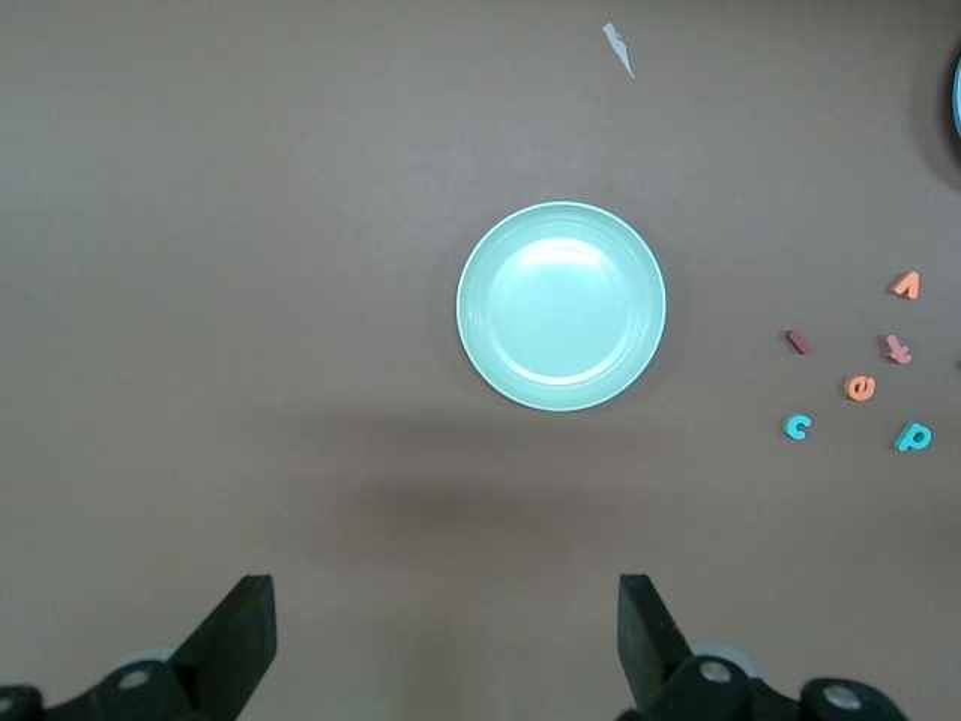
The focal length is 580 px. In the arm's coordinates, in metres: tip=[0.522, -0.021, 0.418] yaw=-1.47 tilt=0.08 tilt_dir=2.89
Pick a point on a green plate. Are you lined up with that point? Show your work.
Green plate: at (562, 301)
Spot straight below the gripper: (486, 361)
Gap right in the picture ≈ 0.074 m
Gap up in the picture ≈ 0.057 m
Picture right, in the arm's axes = (cos(yaw), sin(yaw)) = (cos(-1.47), sin(-1.47)) = (0.101, -0.995)
Picture up, in the arm's axes = (-sin(yaw), cos(yaw)) = (0.995, 0.101)
Move = gap right * picture right + gap up * picture up = 0.074 * (0.101, -0.995) + 0.057 * (0.995, 0.101) = (0.064, -0.068) m
Target = tip + move = (0.522, -0.021) + (0.064, -0.068) = (0.586, -0.089) m
Distance to move = sqrt(0.064^2 + (-0.068)^2) = 0.093 m
Lined up (within 0.02 m)? 0.093 >= 0.02, so no
